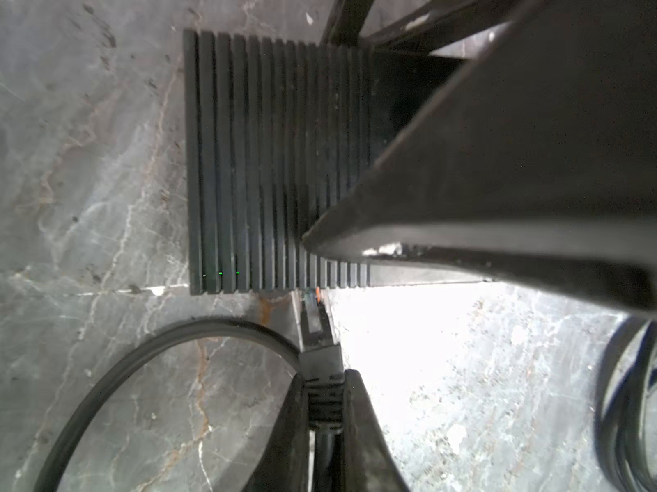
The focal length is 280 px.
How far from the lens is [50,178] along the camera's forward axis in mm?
92

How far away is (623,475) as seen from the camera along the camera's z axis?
0.141 m

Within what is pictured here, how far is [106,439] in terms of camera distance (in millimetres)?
107

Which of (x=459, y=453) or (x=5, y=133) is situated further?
(x=459, y=453)

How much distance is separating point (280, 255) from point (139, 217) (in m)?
0.059

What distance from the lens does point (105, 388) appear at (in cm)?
10.3

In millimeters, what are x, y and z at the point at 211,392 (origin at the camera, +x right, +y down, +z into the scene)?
(-46, 53, 110)

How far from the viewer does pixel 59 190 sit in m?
0.093

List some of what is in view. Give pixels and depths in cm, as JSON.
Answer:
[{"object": "Ethernet plug", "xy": [318, 337], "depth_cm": 8.5}, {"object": "network switch", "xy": [267, 156], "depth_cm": 7.4}]

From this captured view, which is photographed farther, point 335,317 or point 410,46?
point 335,317

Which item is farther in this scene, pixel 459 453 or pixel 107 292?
pixel 459 453

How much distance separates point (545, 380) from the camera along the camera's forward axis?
135mm

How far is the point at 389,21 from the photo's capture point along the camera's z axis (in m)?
0.101

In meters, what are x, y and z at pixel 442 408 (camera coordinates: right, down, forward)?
(0.051, 0.068, 0.128)

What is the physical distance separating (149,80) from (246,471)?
145 mm

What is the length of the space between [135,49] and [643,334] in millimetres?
249

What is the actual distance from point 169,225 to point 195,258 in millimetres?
35

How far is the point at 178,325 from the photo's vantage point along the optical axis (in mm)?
105
